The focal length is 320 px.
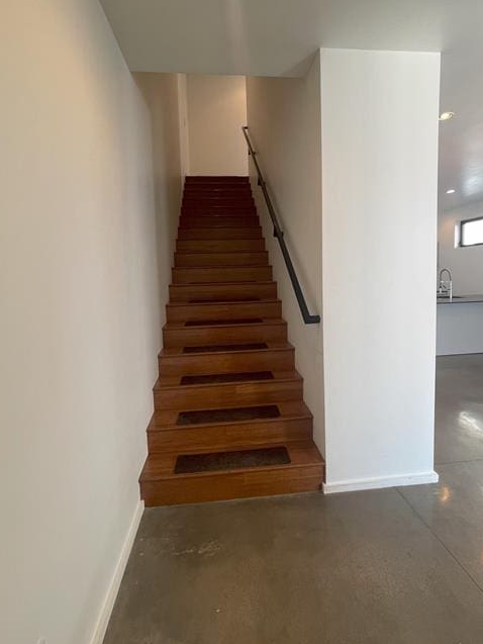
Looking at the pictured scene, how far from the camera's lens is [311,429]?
2127 mm

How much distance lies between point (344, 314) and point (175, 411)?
129 centimetres

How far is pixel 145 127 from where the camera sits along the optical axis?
213cm

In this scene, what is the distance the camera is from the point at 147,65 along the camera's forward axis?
172cm

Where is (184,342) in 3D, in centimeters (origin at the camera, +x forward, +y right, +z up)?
(269, -47, -15)

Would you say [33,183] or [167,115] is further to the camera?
[167,115]

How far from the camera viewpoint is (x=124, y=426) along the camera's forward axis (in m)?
1.61

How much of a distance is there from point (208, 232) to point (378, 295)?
2406mm

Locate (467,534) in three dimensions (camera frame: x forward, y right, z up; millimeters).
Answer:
(1616, 1102, -1023)

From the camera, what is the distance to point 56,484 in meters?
0.96

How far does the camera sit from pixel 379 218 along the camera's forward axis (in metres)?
1.73

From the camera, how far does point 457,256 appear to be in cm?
652

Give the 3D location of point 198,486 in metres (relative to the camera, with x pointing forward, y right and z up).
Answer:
(1.89, -0.24, -0.91)

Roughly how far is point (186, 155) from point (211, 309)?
3.20 meters

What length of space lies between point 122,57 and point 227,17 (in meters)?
0.65

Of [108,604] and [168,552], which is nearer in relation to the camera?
[108,604]

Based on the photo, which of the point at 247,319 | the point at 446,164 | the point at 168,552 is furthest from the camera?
the point at 446,164

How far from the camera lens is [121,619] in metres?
1.31

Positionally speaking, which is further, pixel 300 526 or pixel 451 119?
pixel 451 119

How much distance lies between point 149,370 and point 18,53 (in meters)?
1.69

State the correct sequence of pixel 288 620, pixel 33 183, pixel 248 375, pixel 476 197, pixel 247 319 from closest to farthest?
pixel 33 183 < pixel 288 620 < pixel 248 375 < pixel 247 319 < pixel 476 197

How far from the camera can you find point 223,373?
8.12ft

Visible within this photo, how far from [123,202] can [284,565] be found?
1860 millimetres
